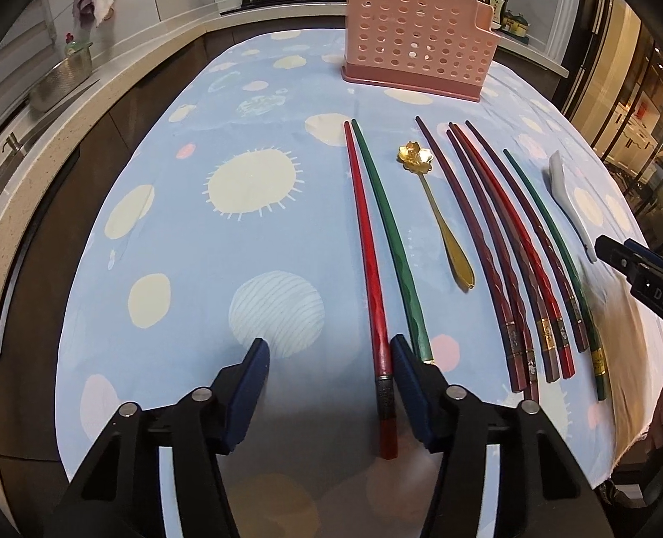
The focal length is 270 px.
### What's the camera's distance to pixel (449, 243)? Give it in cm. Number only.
15.0

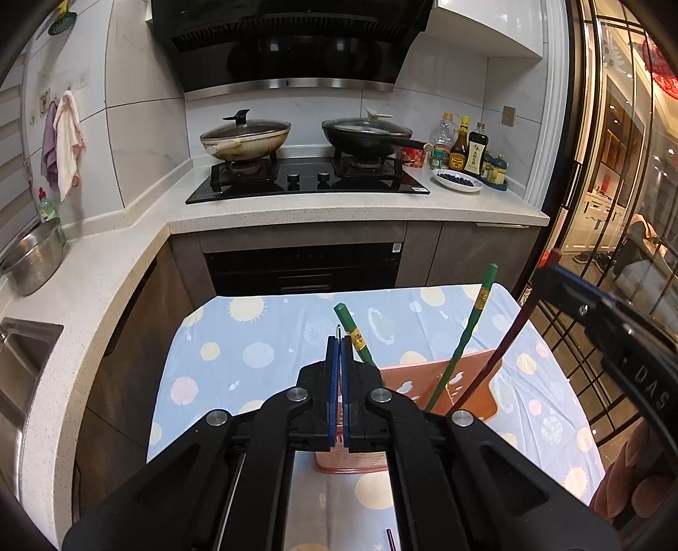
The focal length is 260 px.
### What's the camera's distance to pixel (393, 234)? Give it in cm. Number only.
73.3

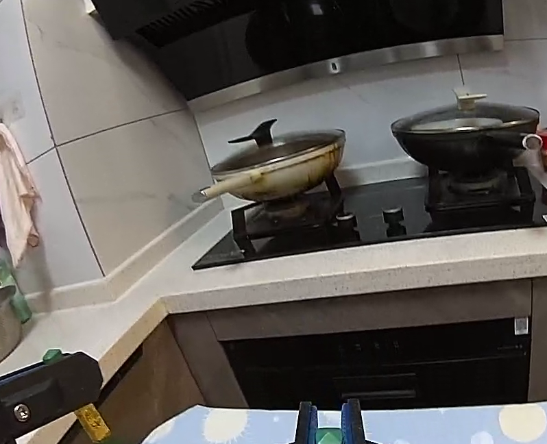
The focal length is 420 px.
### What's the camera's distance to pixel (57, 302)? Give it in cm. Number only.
93.0

